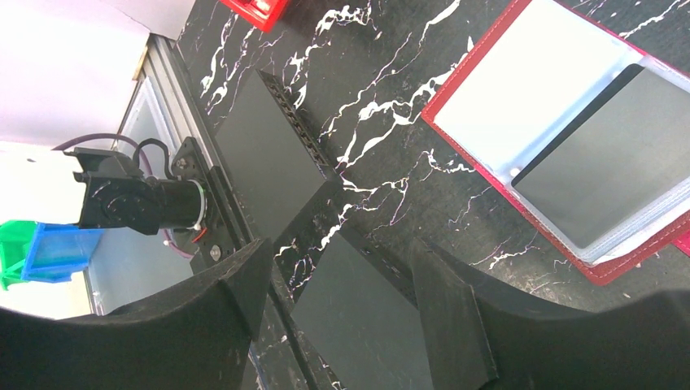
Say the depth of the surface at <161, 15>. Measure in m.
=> 0.557 m.
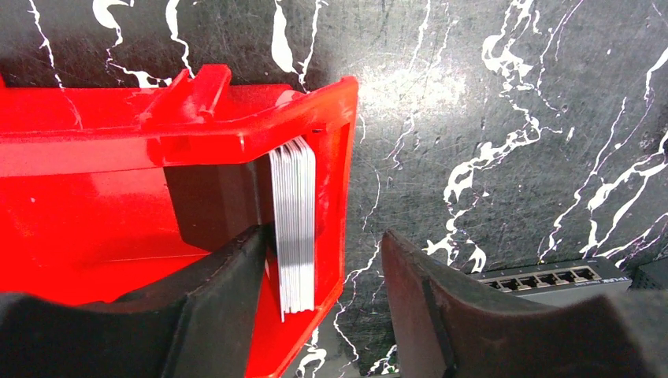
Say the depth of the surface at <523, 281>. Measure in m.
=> 0.245 m.
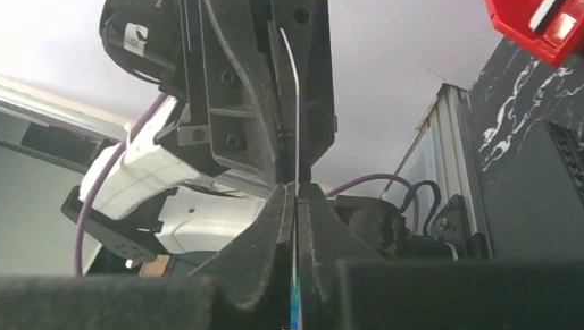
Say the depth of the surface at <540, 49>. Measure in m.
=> 0.419 m.
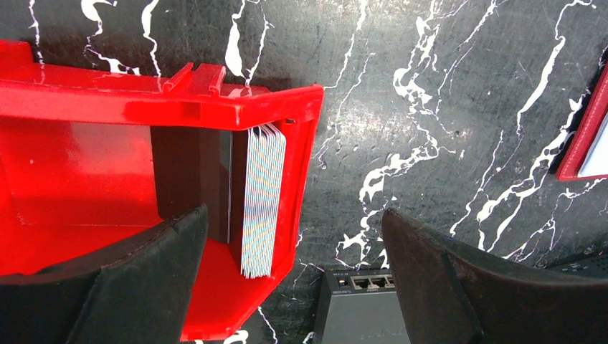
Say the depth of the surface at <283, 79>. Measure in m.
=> 0.176 m.
